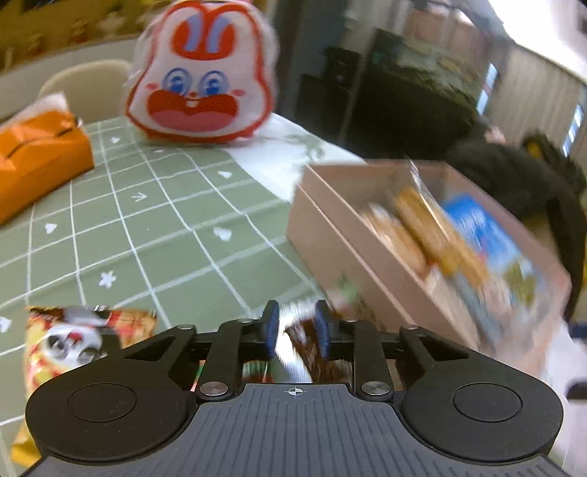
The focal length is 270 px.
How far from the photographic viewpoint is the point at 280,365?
14.0 centimetres

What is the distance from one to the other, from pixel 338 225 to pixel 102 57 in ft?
3.672

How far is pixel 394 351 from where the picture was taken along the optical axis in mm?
88

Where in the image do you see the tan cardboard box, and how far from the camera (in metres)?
(330,235), 0.174 metres

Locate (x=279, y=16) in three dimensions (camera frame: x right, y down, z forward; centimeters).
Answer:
(-16.1, -237.1, 213.9)

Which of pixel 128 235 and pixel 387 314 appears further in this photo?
pixel 128 235

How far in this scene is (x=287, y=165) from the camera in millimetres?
330

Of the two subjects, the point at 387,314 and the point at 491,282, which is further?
the point at 491,282

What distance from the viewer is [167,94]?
0.923 feet

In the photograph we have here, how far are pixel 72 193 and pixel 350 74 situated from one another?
2145 millimetres

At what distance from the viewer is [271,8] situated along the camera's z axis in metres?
0.905

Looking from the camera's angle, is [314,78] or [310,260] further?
[314,78]

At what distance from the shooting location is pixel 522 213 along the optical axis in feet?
1.357

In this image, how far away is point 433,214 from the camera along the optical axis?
8.08 inches

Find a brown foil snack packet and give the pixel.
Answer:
[312, 352]

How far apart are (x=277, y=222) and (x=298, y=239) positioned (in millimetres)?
38

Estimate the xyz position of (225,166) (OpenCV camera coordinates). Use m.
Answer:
(-0.080, -0.089, 0.302)

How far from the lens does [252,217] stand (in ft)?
0.792

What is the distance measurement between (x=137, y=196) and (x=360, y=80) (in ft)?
7.000
